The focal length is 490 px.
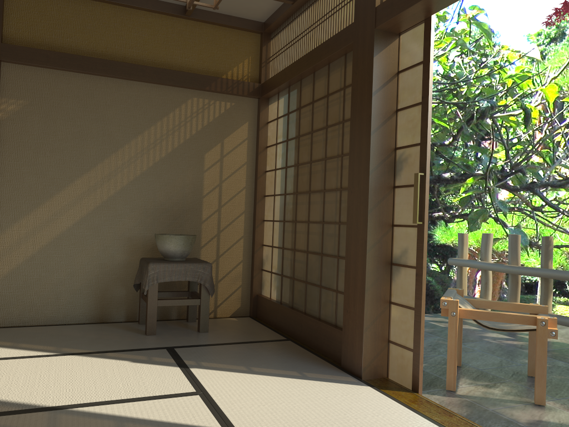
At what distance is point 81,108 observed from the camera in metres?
4.40

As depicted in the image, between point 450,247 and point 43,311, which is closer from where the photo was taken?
point 43,311

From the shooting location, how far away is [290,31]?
4609mm

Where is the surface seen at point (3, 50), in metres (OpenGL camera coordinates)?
(-2.34, 1.35, -4.10)

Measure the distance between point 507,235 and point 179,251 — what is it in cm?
616

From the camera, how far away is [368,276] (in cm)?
312

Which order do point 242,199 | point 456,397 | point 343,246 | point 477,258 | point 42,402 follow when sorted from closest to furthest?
1. point 42,402
2. point 456,397
3. point 343,246
4. point 242,199
5. point 477,258

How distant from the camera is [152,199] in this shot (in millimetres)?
4654

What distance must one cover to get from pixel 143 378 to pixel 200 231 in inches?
81.4

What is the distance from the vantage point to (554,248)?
25.7ft

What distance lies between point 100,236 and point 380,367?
274 cm

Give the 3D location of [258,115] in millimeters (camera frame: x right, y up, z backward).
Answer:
(-264, 1003, -5039)

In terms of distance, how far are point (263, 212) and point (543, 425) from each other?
306 cm

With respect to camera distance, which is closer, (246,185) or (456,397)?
(456,397)

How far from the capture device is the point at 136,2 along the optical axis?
14.9ft

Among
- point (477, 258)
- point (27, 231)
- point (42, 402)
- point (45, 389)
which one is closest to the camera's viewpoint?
point (42, 402)

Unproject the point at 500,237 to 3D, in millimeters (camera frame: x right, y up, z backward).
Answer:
(3654, -399, -8318)

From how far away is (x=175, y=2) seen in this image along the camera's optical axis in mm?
4645

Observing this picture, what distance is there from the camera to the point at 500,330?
328 centimetres

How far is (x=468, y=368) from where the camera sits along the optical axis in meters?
3.80

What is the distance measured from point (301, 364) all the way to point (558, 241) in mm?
6155

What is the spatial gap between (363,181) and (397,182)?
22 centimetres
